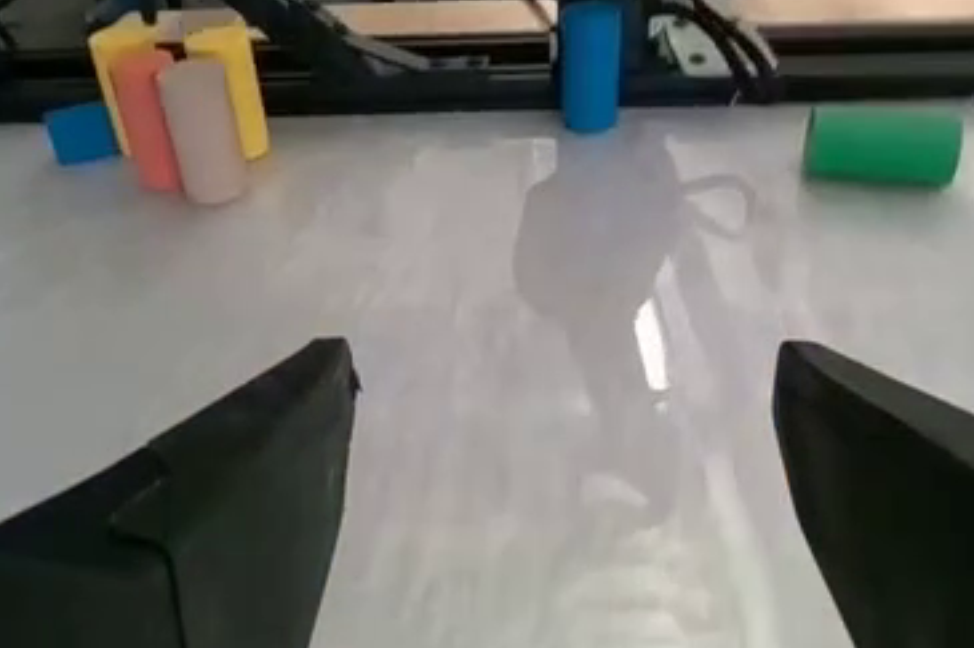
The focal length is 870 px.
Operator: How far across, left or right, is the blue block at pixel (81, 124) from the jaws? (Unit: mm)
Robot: 211 mm to the left
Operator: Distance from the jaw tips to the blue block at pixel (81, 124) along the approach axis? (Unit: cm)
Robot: 33.0 cm
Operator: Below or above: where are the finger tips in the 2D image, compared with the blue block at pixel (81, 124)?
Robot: below
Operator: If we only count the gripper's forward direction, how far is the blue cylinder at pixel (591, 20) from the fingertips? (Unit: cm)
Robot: 33.6 cm
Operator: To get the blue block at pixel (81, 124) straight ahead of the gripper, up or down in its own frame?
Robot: down
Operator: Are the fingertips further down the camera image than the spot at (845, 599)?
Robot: no
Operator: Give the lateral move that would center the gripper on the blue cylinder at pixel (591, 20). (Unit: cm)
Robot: 4.4 cm to the right
